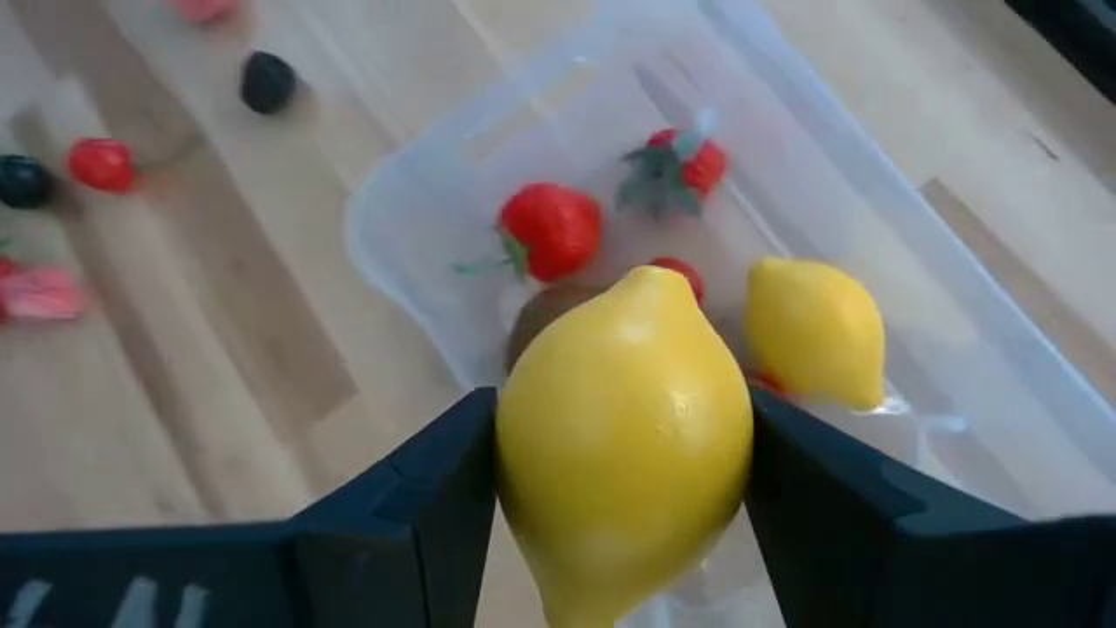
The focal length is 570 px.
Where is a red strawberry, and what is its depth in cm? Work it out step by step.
Location: (680, 164)
Opposite edges: (668, 208), (680, 133)
Size in the image = sqrt((680 - 668)**2 + (208 - 133)**2) = 76 px
True size ~ 3.2 cm
Depth = focal length * true size / size in the image = 570 * 3.2 / 76 = 24.0 cm
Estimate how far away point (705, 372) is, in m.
0.09
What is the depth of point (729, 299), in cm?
24.0
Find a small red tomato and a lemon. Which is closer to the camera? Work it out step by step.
Small red tomato: pixel (102, 168), depth ~ 25.9 cm
Lemon: pixel (625, 407), depth ~ 8.1 cm
Compare the depths: 8.1 < 25.9
Closer: lemon
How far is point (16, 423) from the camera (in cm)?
26.5
